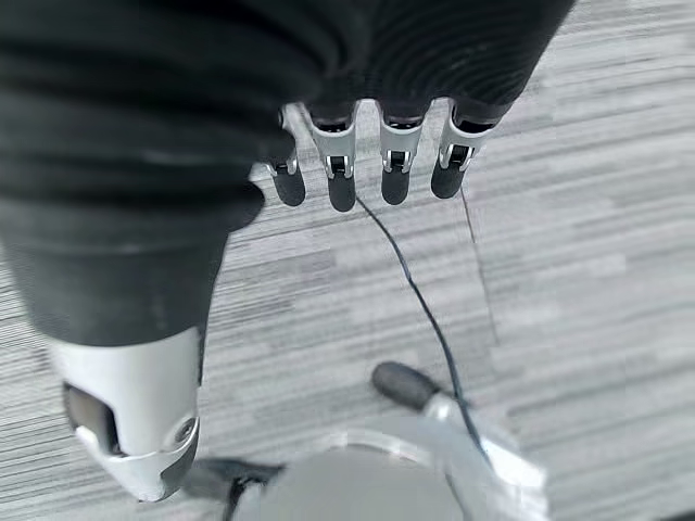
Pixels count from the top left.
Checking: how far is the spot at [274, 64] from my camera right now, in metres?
Maybe 0.055 metres.
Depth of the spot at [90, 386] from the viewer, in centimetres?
About 6.9 centimetres from the camera.
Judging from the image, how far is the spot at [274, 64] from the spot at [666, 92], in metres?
I get 0.833 metres.
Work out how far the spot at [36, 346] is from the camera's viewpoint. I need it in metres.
The spot at [36, 346] sits about 0.582 metres away.
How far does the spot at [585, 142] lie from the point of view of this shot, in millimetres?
The spot at [585, 142] sits about 577 millimetres away.
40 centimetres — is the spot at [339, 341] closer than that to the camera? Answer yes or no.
No.
